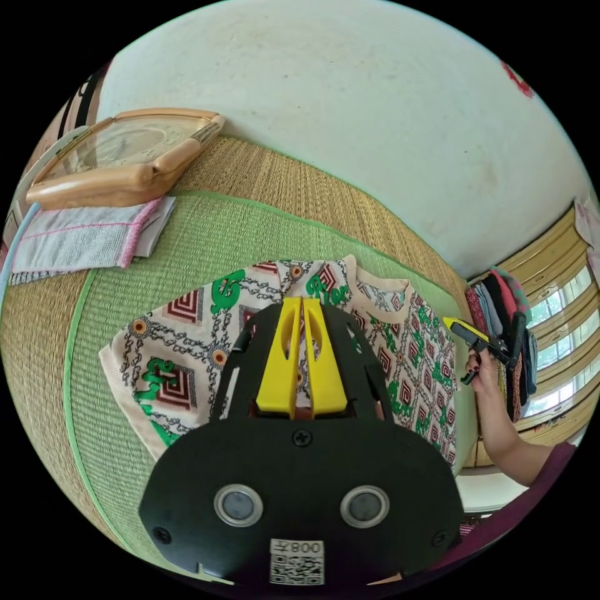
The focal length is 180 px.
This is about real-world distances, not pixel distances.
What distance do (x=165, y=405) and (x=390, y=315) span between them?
373mm

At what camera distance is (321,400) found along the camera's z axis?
0.209 ft

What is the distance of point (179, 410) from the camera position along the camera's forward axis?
0.126 m

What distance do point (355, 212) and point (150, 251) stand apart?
45.8 centimetres

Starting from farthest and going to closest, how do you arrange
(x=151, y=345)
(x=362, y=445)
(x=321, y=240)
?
1. (x=321, y=240)
2. (x=151, y=345)
3. (x=362, y=445)

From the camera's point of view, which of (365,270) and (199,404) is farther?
(365,270)

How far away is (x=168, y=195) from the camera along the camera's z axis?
0.195 meters

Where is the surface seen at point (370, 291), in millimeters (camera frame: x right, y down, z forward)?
(130, -28, 316)

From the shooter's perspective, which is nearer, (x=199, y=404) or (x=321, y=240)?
(x=199, y=404)

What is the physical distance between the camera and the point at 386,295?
33.7 centimetres

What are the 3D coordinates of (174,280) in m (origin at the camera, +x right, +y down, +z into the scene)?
(-0.146, -0.029, 0.169)

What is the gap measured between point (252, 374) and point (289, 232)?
0.254 metres

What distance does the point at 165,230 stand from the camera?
179 millimetres

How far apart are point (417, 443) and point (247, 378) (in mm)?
71

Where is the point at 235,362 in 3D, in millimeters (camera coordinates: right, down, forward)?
(-31, 26, 76)

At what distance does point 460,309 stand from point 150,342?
3.658ft

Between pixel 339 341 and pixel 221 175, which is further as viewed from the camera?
pixel 221 175

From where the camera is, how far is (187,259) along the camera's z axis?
0.184 meters

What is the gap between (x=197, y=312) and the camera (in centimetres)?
16.9

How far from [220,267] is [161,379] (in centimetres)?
14.3

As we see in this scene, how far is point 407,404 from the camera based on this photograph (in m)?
0.267

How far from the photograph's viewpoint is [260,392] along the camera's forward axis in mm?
65

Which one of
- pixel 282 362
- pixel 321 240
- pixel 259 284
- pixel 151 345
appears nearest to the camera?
pixel 282 362
